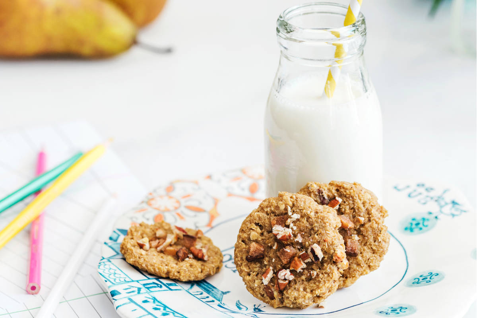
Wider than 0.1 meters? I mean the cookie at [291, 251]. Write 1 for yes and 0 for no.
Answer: 0
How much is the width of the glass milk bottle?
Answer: 0.065 meters.
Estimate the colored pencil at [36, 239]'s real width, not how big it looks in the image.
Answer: 0.007 meters.
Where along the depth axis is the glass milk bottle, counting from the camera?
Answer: 0.469 meters.
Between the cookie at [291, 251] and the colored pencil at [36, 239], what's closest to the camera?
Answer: The cookie.
